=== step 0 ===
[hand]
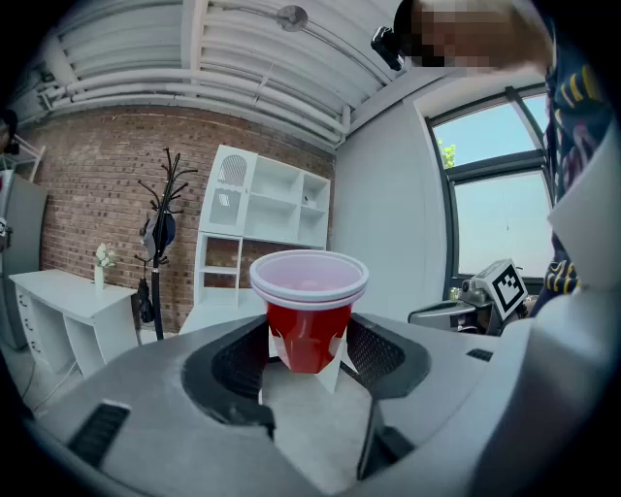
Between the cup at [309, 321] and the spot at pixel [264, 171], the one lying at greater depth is the spot at pixel [264, 171].
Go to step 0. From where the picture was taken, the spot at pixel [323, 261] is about 11.9 centimetres away.
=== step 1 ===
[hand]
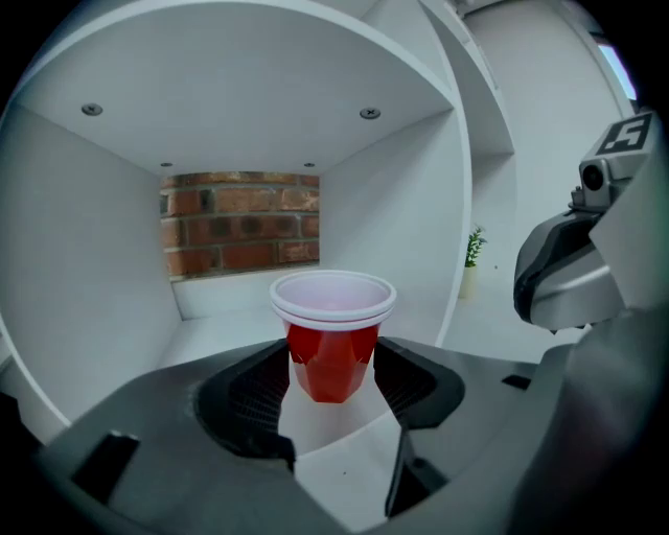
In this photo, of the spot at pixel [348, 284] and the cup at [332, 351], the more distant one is the spot at pixel [348, 284].
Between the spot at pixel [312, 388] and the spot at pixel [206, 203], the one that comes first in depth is the spot at pixel [312, 388].
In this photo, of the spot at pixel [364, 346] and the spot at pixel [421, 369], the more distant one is the spot at pixel [364, 346].
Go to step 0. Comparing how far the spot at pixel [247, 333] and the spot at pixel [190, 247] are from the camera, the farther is the spot at pixel [190, 247].
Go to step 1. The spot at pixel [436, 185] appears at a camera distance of 8.9 centimetres.
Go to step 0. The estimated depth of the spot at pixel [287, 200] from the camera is 113.4 centimetres.
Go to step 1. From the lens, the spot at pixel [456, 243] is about 8.5 centimetres away.
